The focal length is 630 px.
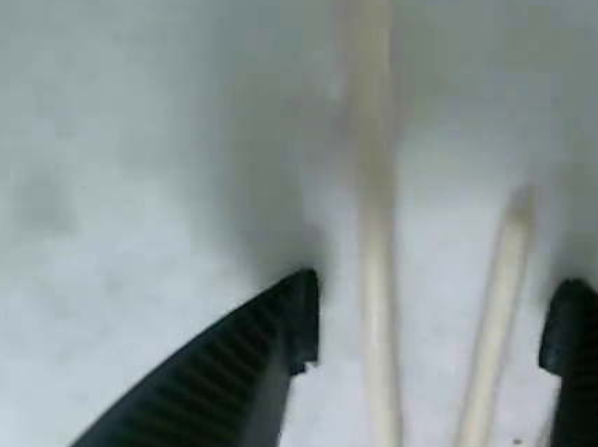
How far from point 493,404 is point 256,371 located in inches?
2.42

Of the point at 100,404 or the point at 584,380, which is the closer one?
the point at 584,380

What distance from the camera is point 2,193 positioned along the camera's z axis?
0.12 metres

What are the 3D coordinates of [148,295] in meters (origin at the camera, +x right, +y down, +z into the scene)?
(-0.030, 0.014, 0.130)

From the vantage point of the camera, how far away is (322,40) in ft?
0.34

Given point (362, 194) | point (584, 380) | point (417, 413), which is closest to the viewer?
point (584, 380)

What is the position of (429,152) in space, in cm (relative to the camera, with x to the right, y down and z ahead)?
(2.3, -1.3, 11.0)

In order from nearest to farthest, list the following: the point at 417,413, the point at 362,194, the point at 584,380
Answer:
the point at 584,380, the point at 362,194, the point at 417,413

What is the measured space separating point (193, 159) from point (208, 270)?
0.02 meters

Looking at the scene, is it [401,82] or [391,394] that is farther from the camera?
[391,394]

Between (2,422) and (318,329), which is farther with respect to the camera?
(2,422)

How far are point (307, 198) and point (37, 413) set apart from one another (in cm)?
8.1

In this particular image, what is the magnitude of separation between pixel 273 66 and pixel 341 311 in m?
0.05

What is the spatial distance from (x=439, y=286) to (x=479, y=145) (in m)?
0.03

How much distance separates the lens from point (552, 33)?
9.9cm

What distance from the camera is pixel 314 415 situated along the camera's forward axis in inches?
5.61

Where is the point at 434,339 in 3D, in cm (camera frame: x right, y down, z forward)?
(2.8, 2.4, 13.0)

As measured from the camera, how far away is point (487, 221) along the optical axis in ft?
0.38

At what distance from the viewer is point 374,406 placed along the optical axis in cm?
13.7

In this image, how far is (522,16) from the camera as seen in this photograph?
98 millimetres

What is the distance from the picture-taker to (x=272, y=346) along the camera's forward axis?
10.7 cm

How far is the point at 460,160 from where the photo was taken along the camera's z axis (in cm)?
11.1

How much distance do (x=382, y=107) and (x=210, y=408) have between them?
0.06 meters
